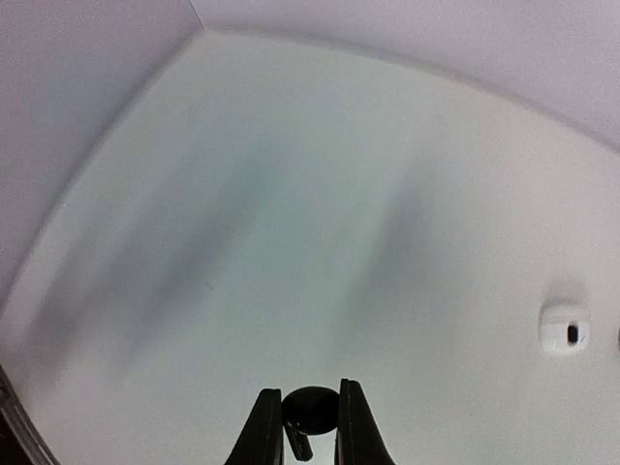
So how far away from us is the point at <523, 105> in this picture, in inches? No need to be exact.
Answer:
14 inches
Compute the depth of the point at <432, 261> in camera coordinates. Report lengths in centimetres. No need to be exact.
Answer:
32 centimetres
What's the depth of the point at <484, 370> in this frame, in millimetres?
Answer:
261 millimetres
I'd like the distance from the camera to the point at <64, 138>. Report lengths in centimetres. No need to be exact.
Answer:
42 centimetres
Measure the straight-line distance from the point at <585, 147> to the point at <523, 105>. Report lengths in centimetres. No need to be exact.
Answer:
11 centimetres
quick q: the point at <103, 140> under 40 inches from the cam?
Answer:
yes
